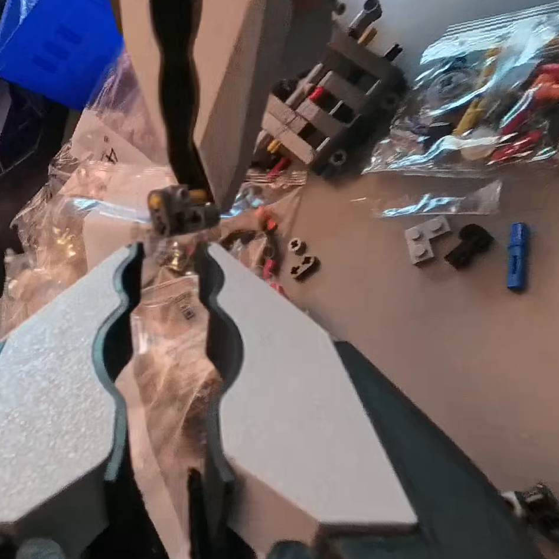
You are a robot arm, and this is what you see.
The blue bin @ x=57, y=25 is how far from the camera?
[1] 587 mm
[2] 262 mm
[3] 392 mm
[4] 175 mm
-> [3] 392 mm
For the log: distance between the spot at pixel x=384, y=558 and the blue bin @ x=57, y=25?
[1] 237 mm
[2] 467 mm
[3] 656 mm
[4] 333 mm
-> [2] 467 mm
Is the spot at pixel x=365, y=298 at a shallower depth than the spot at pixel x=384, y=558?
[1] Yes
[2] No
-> [2] No
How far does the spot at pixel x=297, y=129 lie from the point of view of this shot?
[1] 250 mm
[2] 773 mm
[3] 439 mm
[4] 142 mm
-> [1] 250 mm
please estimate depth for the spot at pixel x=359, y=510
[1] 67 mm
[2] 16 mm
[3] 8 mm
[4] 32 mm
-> [1] 67 mm
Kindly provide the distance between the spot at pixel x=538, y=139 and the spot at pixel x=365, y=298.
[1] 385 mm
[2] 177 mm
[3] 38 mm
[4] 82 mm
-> [4] 82 mm
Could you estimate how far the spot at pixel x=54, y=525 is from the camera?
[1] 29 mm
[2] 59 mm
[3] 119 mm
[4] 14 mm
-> [2] 59 mm
